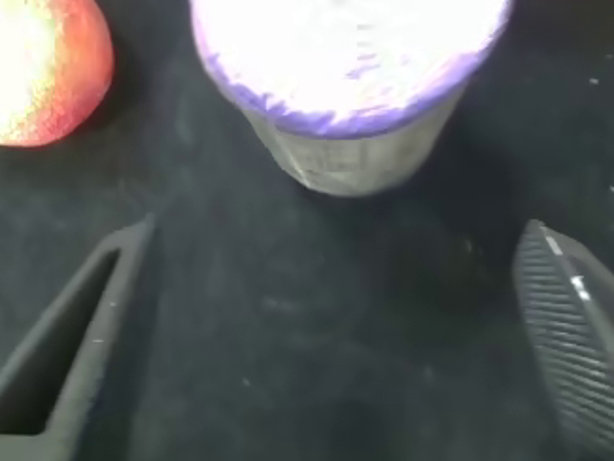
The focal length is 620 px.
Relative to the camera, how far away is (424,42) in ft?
0.390

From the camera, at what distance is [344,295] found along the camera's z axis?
230mm

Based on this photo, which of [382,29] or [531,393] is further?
[531,393]

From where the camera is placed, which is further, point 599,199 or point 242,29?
point 599,199

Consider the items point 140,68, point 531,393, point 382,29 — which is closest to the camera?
point 382,29

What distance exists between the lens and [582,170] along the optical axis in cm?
22.4

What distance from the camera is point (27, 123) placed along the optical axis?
0.677 feet

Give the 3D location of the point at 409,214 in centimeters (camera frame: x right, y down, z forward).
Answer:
(3.8, -0.6, 22.9)

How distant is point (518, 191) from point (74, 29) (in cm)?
16.3

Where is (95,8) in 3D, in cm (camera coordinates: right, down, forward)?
(-7.4, -7.7, 21.7)

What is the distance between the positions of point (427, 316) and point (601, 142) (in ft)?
0.288

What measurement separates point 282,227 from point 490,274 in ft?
0.258

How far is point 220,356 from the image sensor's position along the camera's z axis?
0.234 metres

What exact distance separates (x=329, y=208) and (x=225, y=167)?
0.043 meters

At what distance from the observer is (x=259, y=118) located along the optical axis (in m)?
0.133

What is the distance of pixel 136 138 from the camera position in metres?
0.240

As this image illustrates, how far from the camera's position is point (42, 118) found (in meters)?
0.208

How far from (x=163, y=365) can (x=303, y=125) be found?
0.472 feet

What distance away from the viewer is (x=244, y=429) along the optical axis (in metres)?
0.232

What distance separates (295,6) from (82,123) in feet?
0.493

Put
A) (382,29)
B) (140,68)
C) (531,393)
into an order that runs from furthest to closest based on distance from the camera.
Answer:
(140,68), (531,393), (382,29)

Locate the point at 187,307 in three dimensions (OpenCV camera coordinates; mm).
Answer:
(-46, 30, 236)
